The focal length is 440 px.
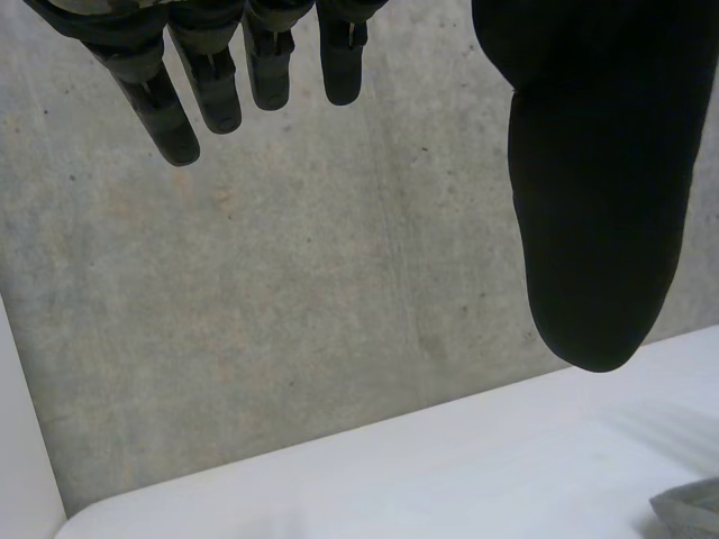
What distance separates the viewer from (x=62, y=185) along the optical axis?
24.27 inches

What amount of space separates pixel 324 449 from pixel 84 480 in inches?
14.07

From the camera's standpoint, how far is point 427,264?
73.1 cm

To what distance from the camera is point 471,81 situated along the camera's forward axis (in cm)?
72.1

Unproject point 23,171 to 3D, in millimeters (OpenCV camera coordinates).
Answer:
(-467, -141, 605)

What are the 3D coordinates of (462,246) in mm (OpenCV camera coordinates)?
(171, -45, 741)

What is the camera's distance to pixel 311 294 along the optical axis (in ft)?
2.283

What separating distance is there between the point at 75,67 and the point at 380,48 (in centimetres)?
44.0

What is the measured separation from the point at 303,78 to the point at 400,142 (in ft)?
0.582

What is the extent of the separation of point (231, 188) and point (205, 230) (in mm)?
75

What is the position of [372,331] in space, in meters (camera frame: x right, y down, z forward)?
(0.019, 0.096, 0.722)

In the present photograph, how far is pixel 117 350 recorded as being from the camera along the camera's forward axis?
25.45 inches

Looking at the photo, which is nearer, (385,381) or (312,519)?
(312,519)

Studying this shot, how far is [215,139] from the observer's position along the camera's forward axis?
65.0 cm

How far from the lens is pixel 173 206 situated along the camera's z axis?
64.5cm

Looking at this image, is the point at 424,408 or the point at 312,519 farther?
the point at 424,408

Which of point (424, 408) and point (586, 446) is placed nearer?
point (586, 446)

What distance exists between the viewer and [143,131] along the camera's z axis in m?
0.630

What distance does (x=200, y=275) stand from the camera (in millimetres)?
660

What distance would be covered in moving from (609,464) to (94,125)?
79.9 cm

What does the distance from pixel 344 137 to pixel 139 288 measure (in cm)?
38.2
